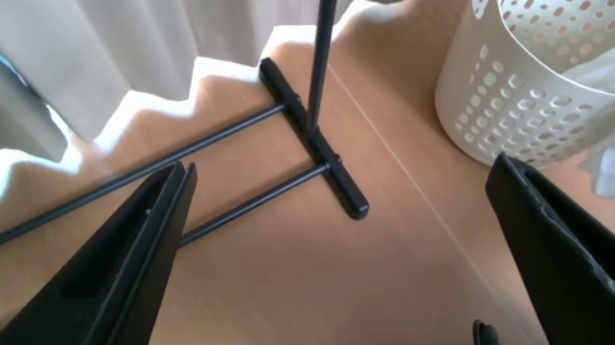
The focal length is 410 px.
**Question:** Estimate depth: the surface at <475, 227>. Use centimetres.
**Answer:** 83.3

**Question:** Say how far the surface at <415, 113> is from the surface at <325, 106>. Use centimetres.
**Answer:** 20.4

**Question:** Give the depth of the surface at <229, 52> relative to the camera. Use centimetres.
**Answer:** 90.5

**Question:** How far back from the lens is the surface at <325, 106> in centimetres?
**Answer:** 93.8

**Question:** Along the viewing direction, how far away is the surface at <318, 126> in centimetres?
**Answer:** 87.8

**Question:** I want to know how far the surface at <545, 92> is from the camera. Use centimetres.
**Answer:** 62.3

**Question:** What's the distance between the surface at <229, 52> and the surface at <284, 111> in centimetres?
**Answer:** 17.1

